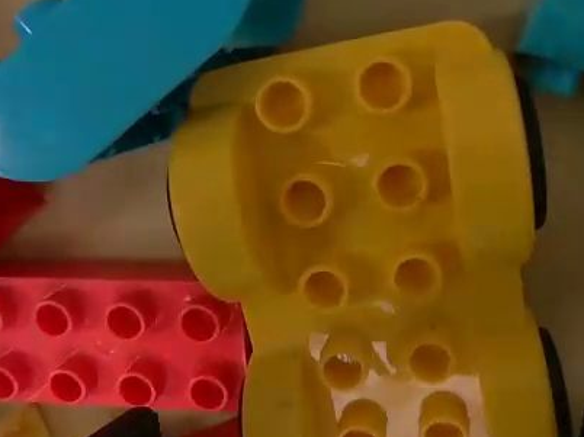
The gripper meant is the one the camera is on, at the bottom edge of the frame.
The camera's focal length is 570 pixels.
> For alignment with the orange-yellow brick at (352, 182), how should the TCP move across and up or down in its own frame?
left: 0.1 inches, up: 1.5 inches
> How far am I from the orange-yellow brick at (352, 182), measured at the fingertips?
about 1.7 inches
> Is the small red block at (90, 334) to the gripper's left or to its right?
left
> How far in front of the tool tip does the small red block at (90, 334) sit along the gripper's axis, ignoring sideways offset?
about 1.3 inches
